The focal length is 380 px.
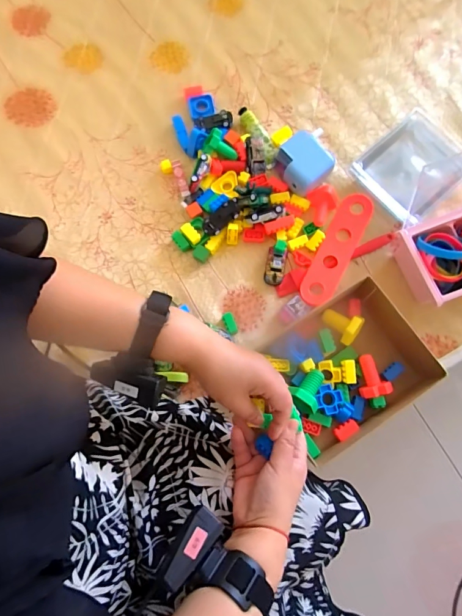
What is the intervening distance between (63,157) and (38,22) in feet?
0.986

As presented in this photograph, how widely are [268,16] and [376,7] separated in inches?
7.99

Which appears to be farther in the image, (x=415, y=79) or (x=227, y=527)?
(x=415, y=79)

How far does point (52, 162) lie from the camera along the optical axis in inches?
25.69

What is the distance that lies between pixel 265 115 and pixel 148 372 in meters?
0.524

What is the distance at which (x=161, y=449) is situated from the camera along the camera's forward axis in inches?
16.94

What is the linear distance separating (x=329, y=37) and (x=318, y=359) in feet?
1.939

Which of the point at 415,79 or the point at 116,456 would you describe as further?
the point at 415,79

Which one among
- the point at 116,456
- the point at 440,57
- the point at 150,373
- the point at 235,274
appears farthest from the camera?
the point at 440,57

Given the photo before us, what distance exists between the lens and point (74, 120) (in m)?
0.671

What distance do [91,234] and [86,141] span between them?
0.174 metres

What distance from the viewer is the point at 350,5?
715mm

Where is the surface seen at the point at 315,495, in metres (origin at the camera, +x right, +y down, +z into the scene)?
(0.100, 0.224, 0.458)

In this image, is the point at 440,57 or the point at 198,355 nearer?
the point at 198,355

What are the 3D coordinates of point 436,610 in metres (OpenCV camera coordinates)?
(0.538, 0.793, 1.008)

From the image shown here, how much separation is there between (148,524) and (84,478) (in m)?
0.102

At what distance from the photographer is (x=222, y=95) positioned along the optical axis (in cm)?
68.2

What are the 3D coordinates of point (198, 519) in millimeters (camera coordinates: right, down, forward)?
(-31, 201, 366)

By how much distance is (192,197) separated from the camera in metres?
0.633

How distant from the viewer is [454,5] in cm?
71.4

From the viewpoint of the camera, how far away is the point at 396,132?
0.619 m

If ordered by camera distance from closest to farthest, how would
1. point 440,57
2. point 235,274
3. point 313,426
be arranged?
point 313,426
point 235,274
point 440,57

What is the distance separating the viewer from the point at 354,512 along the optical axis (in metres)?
0.471
